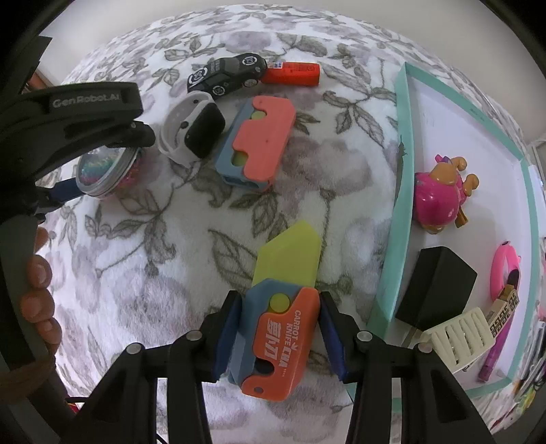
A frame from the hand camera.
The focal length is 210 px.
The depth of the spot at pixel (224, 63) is 5 inches.
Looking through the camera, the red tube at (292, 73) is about 5 inches away.
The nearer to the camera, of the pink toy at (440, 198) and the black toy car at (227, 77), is the pink toy.
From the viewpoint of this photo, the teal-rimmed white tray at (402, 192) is 5 inches away.
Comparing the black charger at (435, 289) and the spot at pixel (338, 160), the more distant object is the spot at pixel (338, 160).
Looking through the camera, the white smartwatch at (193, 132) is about 4 inches away.
